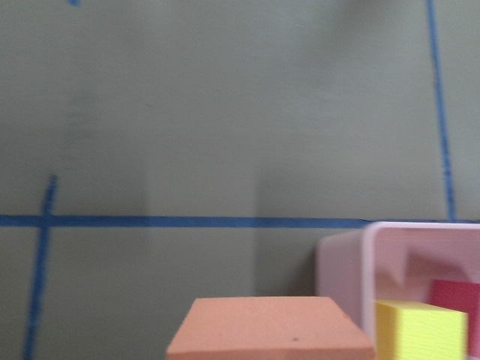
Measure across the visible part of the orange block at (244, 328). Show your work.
Physical size: about 6.3 cm
Endpoints: (179, 328), (358, 328)
Size in pixels = 358 - 179 = 179 px
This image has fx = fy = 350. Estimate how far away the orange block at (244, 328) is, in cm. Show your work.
Depth = focal length * physical size / size in pixels = 350 * 6.3 / 179 = 12.3 cm
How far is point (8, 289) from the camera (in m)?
0.278
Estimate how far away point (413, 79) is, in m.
0.397
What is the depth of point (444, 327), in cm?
27.8
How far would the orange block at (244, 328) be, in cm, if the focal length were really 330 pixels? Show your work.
Depth = focal length * physical size / size in pixels = 330 * 6.3 / 179 = 11.6 cm
